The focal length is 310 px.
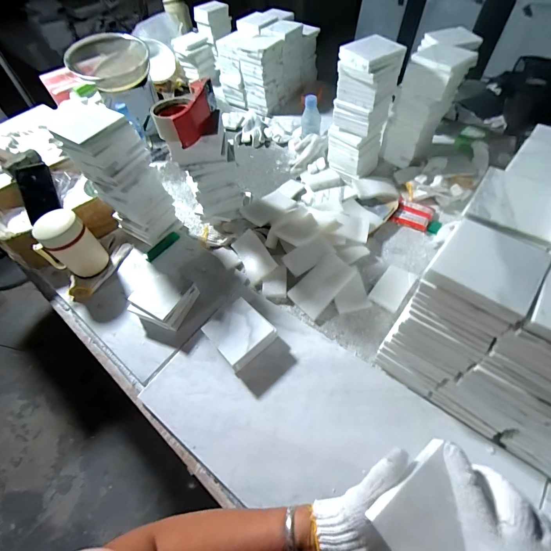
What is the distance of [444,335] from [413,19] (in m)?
2.021

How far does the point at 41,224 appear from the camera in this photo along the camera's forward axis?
63.9 cm

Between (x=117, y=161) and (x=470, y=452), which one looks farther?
(x=117, y=161)

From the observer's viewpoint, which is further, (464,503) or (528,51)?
(528,51)

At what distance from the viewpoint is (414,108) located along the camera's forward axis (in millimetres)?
770

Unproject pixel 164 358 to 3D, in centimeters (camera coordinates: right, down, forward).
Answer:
(-22.1, 16.5, 62.7)

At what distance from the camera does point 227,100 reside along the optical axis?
1.111 meters

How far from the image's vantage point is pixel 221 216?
2.487ft

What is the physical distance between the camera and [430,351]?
460 mm

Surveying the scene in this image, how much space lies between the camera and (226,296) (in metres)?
0.698

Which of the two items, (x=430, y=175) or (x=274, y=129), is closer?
(x=430, y=175)

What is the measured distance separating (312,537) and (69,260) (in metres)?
0.688

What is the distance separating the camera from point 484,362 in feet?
1.297

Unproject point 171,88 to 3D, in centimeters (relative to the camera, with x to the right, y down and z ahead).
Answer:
(-38.7, -69.4, 116.4)

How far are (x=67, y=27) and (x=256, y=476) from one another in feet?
8.633

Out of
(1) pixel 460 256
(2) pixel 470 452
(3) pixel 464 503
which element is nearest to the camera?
(3) pixel 464 503

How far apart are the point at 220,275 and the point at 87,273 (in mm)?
310

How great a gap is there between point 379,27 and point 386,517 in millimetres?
2291

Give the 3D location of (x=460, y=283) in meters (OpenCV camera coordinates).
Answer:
(0.205, 0.008, 0.348)

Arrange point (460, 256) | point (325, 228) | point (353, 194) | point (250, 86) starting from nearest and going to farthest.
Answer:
point (460, 256), point (325, 228), point (353, 194), point (250, 86)

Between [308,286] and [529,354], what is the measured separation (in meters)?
0.404

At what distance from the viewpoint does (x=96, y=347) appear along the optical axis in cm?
66.1

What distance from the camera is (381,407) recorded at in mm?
543
